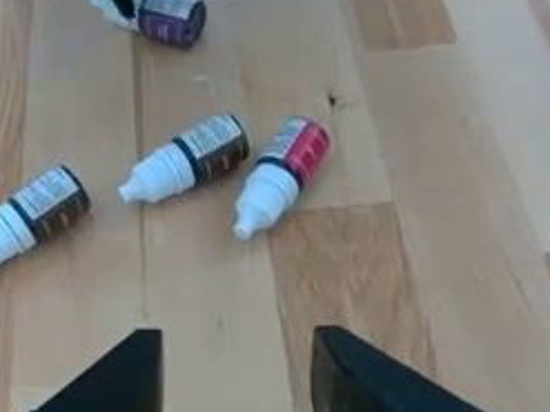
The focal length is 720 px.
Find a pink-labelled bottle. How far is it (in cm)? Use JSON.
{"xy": [292, 157], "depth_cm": 24.5}
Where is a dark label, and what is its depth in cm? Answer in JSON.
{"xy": [50, 201], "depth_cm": 24.4}
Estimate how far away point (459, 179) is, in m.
0.257
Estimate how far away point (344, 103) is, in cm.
28.0
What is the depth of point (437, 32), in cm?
29.6
